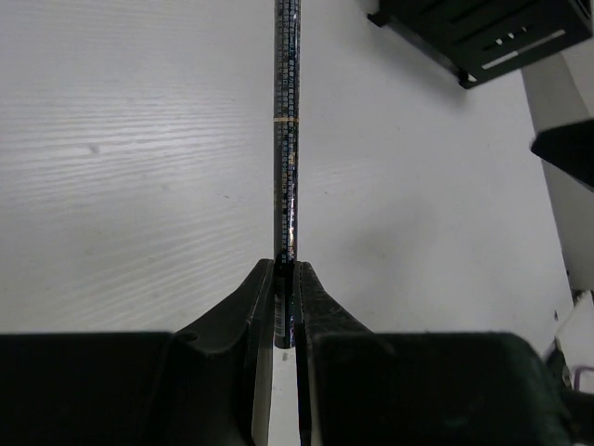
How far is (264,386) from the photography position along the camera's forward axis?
0.291 feet

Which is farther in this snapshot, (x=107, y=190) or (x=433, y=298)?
(x=433, y=298)

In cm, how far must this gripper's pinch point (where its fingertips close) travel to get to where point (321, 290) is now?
4.3

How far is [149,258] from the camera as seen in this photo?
7.93 inches

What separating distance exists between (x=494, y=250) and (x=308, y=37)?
1.115 feet

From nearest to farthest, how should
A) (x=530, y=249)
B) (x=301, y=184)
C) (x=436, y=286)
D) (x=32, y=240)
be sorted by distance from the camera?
(x=32, y=240), (x=301, y=184), (x=436, y=286), (x=530, y=249)

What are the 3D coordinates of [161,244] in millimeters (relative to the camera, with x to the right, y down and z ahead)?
(-79, 9, 206)

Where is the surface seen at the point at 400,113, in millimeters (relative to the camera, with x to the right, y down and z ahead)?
(101, -115, 363)

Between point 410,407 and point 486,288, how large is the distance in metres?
0.46

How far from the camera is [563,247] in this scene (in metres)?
0.67

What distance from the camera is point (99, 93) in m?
0.20

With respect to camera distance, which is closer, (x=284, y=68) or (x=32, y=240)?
(x=284, y=68)

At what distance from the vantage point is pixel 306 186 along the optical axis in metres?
0.28

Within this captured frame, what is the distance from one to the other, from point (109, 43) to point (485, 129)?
45.1cm

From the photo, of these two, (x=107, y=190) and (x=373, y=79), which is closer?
(x=107, y=190)

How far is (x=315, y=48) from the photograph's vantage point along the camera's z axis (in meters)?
0.30

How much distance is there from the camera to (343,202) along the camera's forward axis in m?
0.30

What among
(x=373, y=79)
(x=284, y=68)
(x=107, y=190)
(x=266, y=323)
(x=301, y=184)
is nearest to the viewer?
(x=266, y=323)

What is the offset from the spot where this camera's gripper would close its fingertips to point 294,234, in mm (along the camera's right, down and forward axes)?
(4, -14, -9)

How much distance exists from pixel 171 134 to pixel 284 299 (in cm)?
13.7

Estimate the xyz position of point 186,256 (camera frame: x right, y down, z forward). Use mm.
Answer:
(-67, 17, 214)

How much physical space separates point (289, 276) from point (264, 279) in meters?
0.02

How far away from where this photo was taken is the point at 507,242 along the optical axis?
0.48m

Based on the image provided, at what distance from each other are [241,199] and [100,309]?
10.5cm

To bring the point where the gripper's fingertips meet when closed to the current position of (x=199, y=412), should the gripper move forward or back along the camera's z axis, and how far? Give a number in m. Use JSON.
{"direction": "back", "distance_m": 0.102}

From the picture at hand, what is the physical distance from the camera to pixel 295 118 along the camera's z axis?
0.438 ft

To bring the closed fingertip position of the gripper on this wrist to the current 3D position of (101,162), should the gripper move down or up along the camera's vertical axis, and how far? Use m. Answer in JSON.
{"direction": "up", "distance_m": 0.051}
